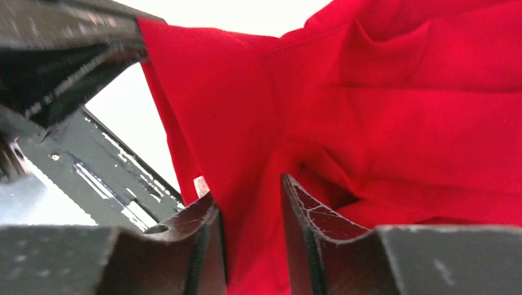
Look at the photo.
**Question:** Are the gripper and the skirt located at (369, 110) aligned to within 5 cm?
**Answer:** no

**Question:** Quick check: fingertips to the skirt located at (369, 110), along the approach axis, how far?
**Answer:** 9 cm

